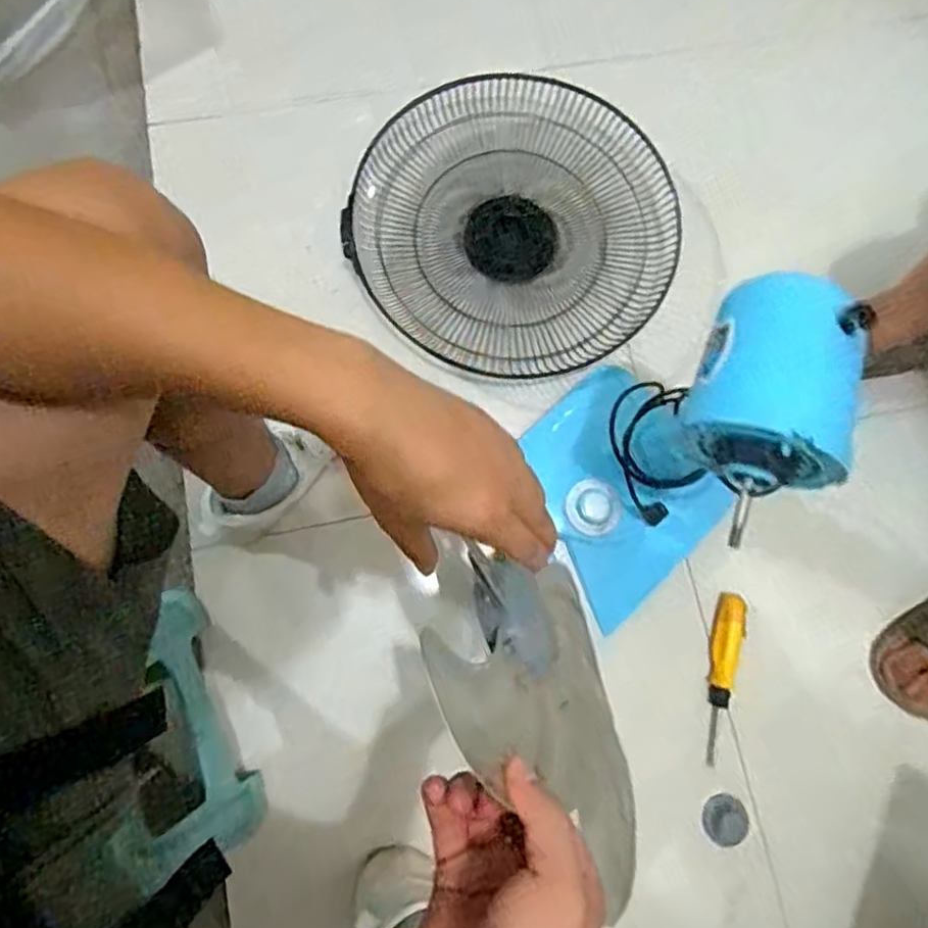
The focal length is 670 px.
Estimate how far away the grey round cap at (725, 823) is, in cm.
76.3
